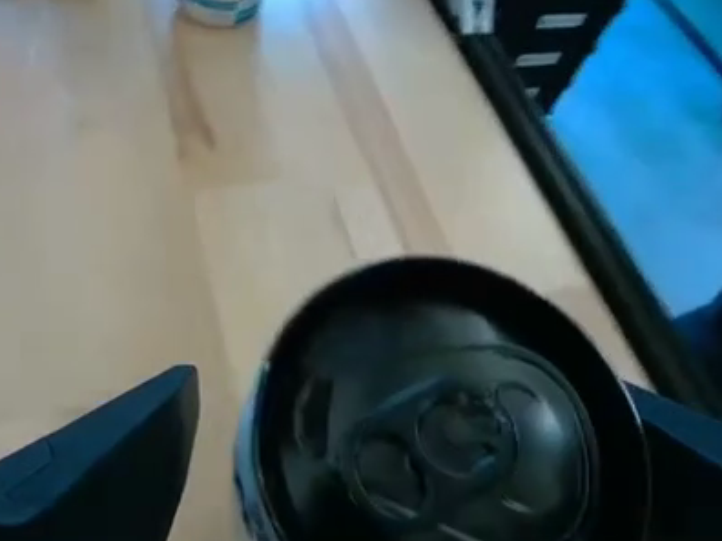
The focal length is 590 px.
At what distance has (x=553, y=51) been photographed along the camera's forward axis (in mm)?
575

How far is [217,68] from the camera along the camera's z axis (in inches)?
12.78

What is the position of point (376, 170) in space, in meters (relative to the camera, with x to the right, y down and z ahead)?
(0.007, -0.052, 0.312)

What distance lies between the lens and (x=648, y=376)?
0.940ft

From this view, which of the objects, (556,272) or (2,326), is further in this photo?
(556,272)

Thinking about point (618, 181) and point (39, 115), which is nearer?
point (39, 115)

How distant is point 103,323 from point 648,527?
8.29 inches

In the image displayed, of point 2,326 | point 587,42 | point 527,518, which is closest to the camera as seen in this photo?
point 527,518

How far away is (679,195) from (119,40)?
1.65 metres

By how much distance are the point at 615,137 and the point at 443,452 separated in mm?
1813

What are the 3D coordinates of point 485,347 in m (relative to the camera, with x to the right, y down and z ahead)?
(0.018, 0.011, 0.086)

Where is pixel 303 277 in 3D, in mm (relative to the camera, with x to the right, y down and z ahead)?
(-26, 3, 267)

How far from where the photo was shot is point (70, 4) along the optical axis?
32.4 cm

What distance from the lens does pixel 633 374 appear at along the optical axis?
0.924 feet

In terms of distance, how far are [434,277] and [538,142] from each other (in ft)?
0.95

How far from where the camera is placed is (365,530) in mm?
73

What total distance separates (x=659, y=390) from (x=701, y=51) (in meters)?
2.20

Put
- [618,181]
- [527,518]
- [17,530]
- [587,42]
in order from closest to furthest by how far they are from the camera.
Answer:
[17,530] → [527,518] → [587,42] → [618,181]

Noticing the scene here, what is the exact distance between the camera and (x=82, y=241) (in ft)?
0.82

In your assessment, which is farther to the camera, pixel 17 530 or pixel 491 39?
pixel 491 39

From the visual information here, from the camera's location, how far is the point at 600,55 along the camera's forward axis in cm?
191.5

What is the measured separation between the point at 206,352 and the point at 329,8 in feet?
0.81

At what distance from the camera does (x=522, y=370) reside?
8.5 cm
